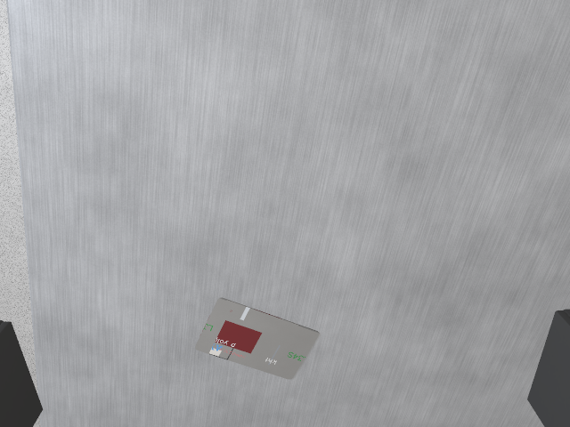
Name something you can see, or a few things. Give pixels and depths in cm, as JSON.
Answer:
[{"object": "card", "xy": [256, 339], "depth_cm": 34.2}]

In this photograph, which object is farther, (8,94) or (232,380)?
(8,94)

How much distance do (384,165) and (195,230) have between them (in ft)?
0.450

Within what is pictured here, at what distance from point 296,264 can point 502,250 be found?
154 millimetres

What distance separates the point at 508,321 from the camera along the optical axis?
1.140 ft

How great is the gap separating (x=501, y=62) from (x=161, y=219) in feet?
0.791

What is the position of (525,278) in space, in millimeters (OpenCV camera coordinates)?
(184, 50, 331)

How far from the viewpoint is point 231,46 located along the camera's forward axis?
0.836 ft

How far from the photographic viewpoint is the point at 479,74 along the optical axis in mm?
268

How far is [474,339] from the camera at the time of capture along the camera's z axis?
0.353m

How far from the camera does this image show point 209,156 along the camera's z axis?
0.281 m

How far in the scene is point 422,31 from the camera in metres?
0.256

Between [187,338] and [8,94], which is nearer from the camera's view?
[187,338]

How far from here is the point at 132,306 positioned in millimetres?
325

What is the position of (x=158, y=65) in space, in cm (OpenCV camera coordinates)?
(-7.6, -8.8, 25.7)

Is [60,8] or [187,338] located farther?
[187,338]

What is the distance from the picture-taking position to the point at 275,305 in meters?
0.331

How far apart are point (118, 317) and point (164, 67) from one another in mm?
189
